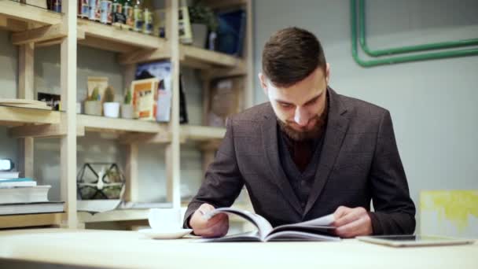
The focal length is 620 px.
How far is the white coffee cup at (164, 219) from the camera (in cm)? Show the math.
Edge pixels: (147, 218), (183, 218)
True span ≈ 9.4 cm
Span in the image = 183 - 147 = 36 px
Depth = focal length * true span / span in the image = 620 * 9.4 / 36 = 161.9 cm
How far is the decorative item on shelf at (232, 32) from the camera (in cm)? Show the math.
Edge pixels: (233, 10), (230, 54)
True span ≈ 26.1 cm
Span in the image = sqrt((233 - 230)^2 + (54 - 10)^2) = 44 px
Depth = focal length * true span / span in the image = 620 * 26.1 / 44 = 367.8 cm
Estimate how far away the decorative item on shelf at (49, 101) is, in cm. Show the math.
Edge pixels: (37, 98), (60, 101)
True span ≈ 10.2 cm
Span in the image = sqrt((60 - 37)^2 + (101 - 98)^2) = 23 px
Depth = focal length * true span / span in the image = 620 * 10.2 / 23 = 275.0 cm
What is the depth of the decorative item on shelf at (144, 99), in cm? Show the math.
Edge pixels: (148, 78), (144, 120)
True span ≈ 20.5 cm
Span in the image = sqrt((148 - 144)^2 + (120 - 78)^2) = 42 px
Depth = focal length * true span / span in the image = 620 * 20.5 / 42 = 302.6 cm
